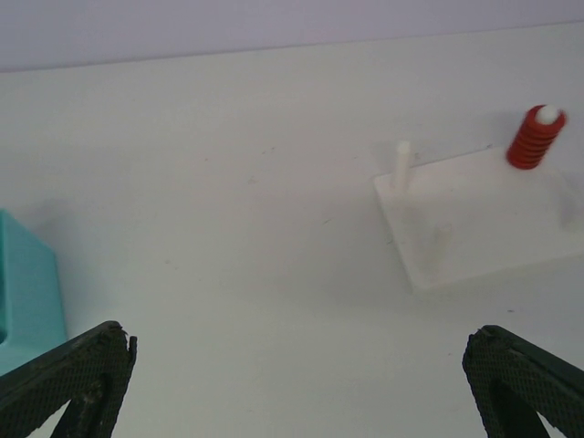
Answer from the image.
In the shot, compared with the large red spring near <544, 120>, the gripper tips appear lower.
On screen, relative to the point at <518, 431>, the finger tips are higher.
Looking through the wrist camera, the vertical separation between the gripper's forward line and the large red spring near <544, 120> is 0.7 inches up.
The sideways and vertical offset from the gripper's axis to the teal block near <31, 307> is 9.0 inches left and 5.2 inches down.
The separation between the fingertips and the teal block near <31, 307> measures 12.3 inches.
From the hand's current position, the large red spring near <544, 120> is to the right.
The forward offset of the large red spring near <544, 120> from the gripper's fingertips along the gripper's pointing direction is 8.8 inches.
